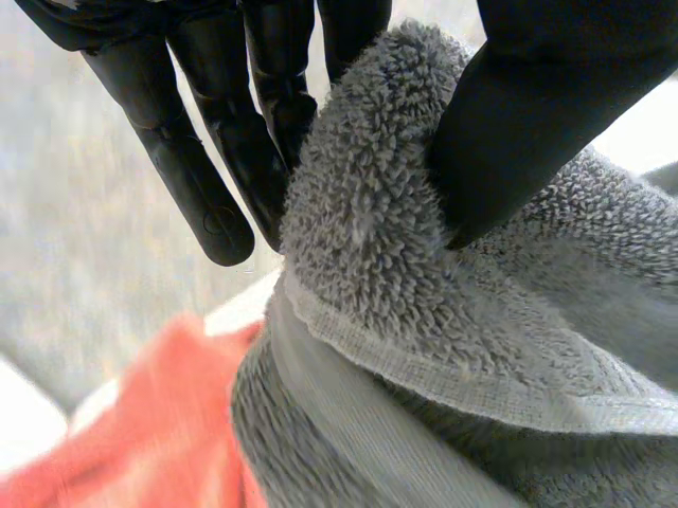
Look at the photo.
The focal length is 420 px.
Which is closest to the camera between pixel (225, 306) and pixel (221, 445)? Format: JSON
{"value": "pixel (221, 445)"}
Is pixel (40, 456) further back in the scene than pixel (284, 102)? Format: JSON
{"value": true}
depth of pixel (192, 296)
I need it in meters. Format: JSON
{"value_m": 0.661}
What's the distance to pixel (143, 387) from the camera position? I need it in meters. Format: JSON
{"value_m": 0.391}
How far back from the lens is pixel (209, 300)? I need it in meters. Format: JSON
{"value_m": 0.671}
